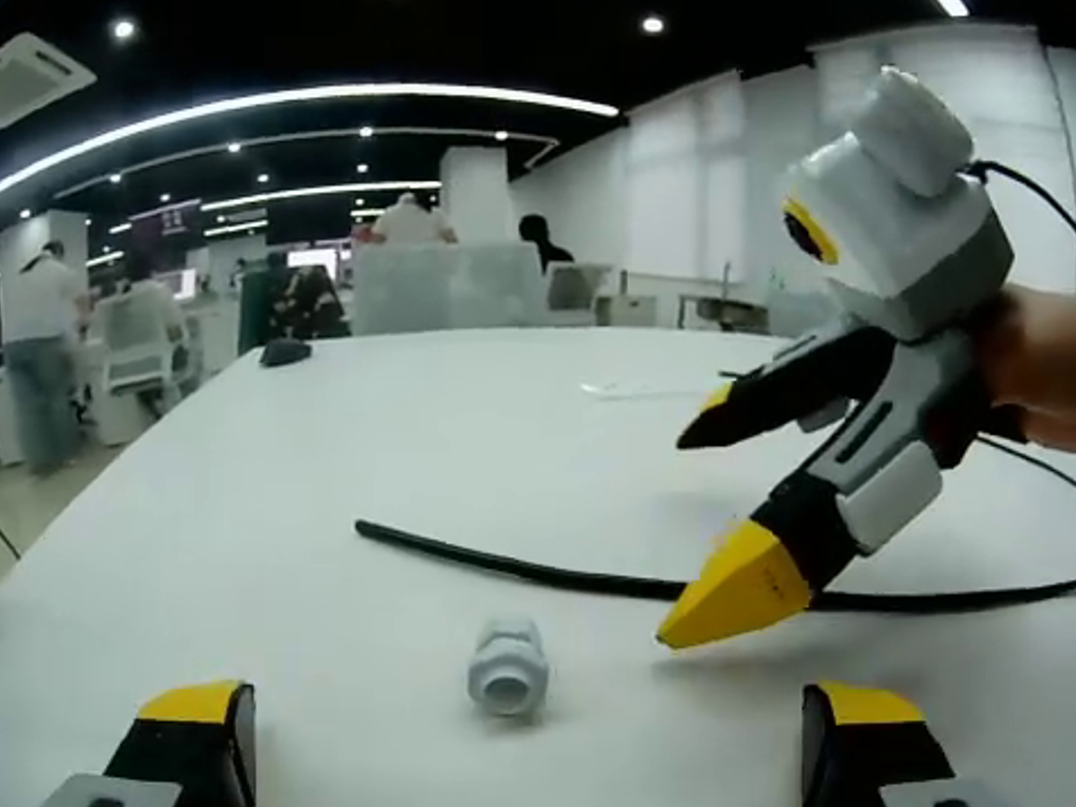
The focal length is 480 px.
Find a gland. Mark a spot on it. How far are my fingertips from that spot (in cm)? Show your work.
Where the fingertips would meet: pixel (540, 701), depth ≈ 11.6 cm
Gland: pixel (508, 667), depth ≈ 13.0 cm
Ahead = object depth − fingertip depth = 13.0 − 11.6 = 1.4 cm
Right of the fingertips ≈ -0.9 cm
Down from the fingertips ≈ -0.4 cm
Straight-line distance = √(ahead² + right² + down²) = √(1.4² + (-0.9)² + (-0.4)²) = 1.7 cm
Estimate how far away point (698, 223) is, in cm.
334.0
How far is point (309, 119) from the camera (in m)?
3.612
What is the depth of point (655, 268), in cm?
397.6
